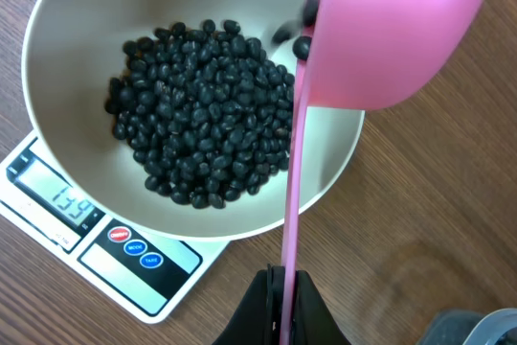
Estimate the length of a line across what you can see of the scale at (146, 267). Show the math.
Real size ≈ 15.2 cm
Edge pixels: (12, 152), (192, 287)
Size in pixels = sqrt((192 - 12)^2 + (287 - 152)^2) = 225 px
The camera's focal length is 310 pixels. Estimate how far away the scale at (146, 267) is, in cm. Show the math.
Distance = focal length * real size / size in pixels = 310 * 15.2 / 225 = 20.9 cm
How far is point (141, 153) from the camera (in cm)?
19.7
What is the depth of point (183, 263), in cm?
22.1
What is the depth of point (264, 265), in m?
0.26
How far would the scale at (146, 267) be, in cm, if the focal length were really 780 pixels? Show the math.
Distance = focal length * real size / size in pixels = 780 * 15.2 / 225 = 52.7 cm
